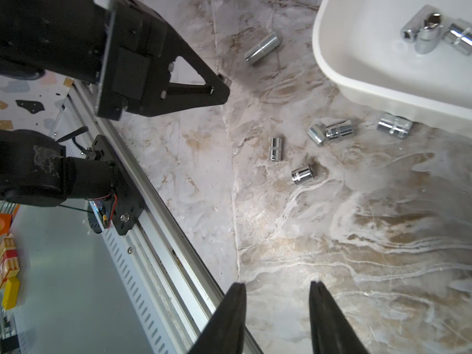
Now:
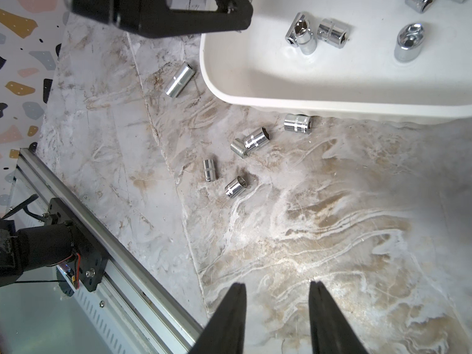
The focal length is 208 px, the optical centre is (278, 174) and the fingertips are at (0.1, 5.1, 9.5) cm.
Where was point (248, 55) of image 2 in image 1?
[349, 39]
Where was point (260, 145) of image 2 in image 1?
[343, 137]
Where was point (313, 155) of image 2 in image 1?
[402, 164]
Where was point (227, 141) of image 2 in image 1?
[301, 124]
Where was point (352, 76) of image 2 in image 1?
out of view
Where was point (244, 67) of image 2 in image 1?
[342, 50]
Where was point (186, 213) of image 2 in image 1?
[237, 186]
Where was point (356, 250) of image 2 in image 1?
[429, 278]
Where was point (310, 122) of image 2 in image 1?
[411, 128]
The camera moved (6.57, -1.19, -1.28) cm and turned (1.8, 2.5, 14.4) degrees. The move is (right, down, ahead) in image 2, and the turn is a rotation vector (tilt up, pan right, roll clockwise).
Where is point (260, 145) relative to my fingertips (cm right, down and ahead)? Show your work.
Match in image 1: (343, 137)
Lens distortion: small
Without the rotation = (343, 137) rotated by (-1.8, -2.5, -14.4) degrees = (323, 130)
Parallax in x = 323 - 260 = 63 px
Pixels from centre = 323 - 278 = 45 px
Depth = (focal length · move right - pixels from centre · move ahead) / parallax = (208 · 6.57 - 45 · (-1.28)) / 63 = (1366.56 - (-57.6)) / 63 = 1424.16 / 63 = 22.6 cm
Right of the camera ≈ -1.9 cm
Down from the camera ≈ -3.0 cm
From the fingertips = (right, down, depth) - fingertips = (-1.9, -3.0, 22.6) - (0.1, 5.1, 9.5) = (-2.0, -8.1, 13.1) cm
Between the fingers? no
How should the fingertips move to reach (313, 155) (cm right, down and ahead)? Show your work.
Match in image 1: (402, 164)
Lens distortion: small
Without the rotation = (402, 164) rotated by (-1.8, -2.5, -14.4) degrees = (384, 142)
Parallax in x = 384 - 313 = 71 px
Pixels from centre = 384 - 278 = 106 px
Depth = (focal length · move right - pixels from centre · move ahead) / parallax = (208 · 6.57 - 106 · (-1.28)) / 71 = (1366.56 - (-135.68)) / 71 = 1502.24 / 71 = 21.2 cm
Right of the camera = (x - centre x) · depth / focal length = (313 - 278) · 21.2 / 208 = 3.6 cm
Down from the camera = (y - centre y) · depth / focal length = (155 - 174) · 21.2 / 208 = -1.9 cm
From the fingertips = (right, down, depth) - fingertips = (3.6, -1.9, 21.2) - (0.1, 5.1, 9.5) = (3.5, -7.0, 11.7) cm
Between the fingers? no
